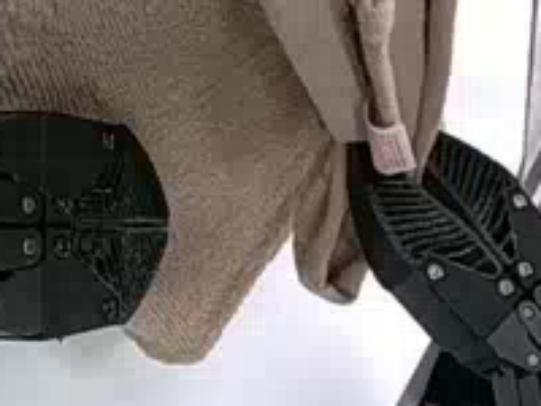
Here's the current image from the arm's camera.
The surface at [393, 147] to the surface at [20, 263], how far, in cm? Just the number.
10.0

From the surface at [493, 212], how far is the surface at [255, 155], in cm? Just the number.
8.7

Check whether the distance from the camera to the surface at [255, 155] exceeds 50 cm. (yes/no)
No.

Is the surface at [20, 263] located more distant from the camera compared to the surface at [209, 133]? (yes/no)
No.

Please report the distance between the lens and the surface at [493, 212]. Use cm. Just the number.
19.5

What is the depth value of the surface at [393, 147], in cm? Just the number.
16.6

